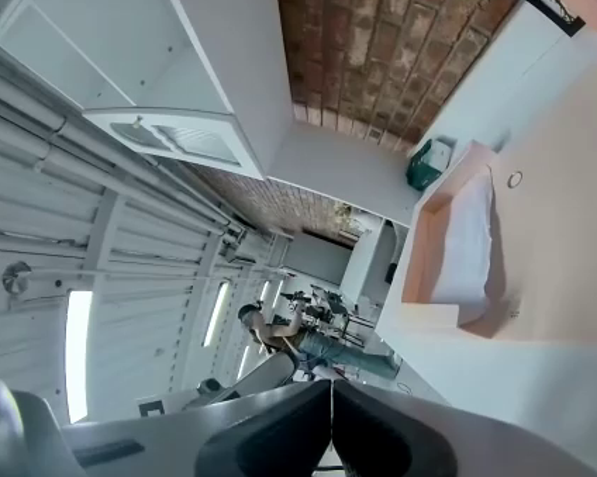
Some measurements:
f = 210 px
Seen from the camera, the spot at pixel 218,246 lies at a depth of 340.2 cm.
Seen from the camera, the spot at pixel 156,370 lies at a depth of 260.0 cm.
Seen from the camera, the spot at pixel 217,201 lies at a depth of 270.9 cm.
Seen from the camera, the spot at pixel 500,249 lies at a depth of 21.0 cm.
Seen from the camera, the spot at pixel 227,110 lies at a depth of 43.5 cm.
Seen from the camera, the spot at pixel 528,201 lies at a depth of 18.1 cm.
